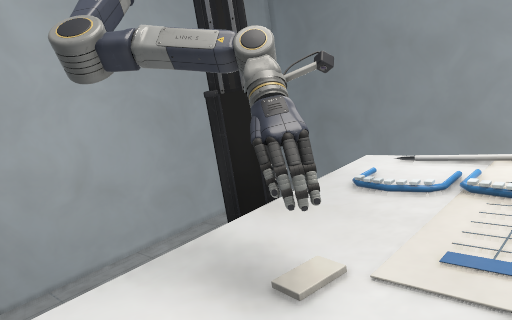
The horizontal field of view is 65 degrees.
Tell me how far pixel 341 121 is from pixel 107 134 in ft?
6.365

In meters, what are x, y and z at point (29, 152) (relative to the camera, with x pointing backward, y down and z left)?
(-2.329, -0.044, 1.316)

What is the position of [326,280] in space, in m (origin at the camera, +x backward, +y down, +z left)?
(-0.573, 0.172, -0.101)

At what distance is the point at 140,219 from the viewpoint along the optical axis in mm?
2851

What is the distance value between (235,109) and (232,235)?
0.407m

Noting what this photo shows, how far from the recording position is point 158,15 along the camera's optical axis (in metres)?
2.914

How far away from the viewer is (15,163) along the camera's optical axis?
2279 millimetres

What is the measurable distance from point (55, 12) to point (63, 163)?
35.85 inches

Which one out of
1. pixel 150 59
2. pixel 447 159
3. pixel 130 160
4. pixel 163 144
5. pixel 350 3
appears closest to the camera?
pixel 150 59

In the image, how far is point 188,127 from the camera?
10.263 feet

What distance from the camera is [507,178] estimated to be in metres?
0.872

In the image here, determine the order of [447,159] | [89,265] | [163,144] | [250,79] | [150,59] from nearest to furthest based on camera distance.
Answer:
[250,79]
[150,59]
[447,159]
[89,265]
[163,144]

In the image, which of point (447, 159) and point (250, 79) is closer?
point (250, 79)

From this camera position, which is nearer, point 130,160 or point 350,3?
point 130,160

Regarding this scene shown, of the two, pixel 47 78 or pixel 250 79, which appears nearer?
pixel 250 79

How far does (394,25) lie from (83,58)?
2.806 m

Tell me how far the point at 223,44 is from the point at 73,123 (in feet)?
7.104

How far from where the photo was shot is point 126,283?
68.2cm

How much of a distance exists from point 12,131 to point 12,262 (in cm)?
74.4

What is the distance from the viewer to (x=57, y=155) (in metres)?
2.440

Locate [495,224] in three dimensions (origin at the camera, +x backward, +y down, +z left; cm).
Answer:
(-65.9, 10.6, -39.4)

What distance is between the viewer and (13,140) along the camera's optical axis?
2.269 m

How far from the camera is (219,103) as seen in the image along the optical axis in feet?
3.598
